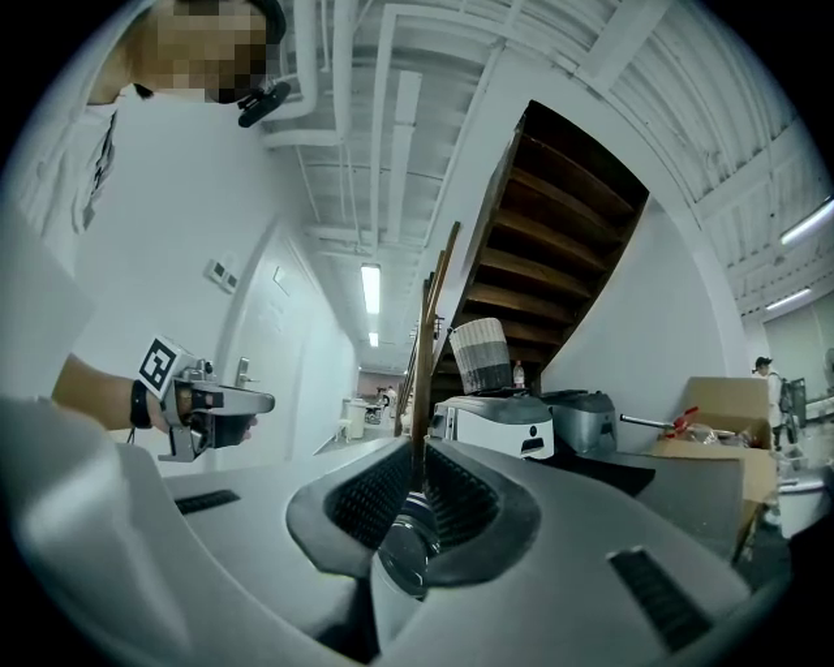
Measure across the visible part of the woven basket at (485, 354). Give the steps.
Physical size ~ 32.4 cm
Edge pixels: (457, 363), (507, 350)
Size in the image = sqrt((507 - 457)**2 + (363 - 350)**2) = 52 px
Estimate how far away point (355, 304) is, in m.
3.239
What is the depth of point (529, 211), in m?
1.063
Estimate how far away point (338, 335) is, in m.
3.078
